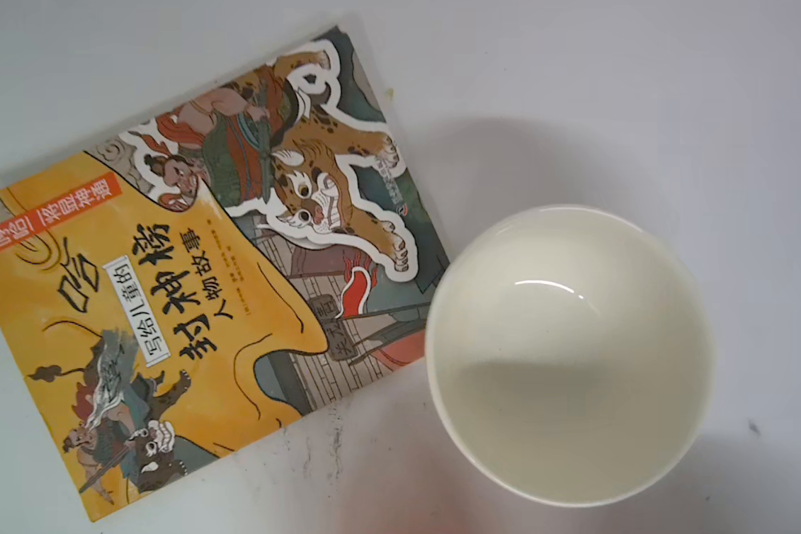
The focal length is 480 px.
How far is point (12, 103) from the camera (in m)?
0.28
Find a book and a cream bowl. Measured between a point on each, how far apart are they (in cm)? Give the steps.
Book: pixel (184, 278), depth ≈ 25.7 cm
Cream bowl: pixel (571, 355), depth ≈ 25.3 cm
Offset across the image ≈ 21.0 cm
Depth offset = 25.7 - 25.3 = 0.4 cm
Distance = √(offset across the image² + depth offset²) = √(21.0² + 0.4²) = 21.0 cm
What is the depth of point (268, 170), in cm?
25.8
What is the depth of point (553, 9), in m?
0.27
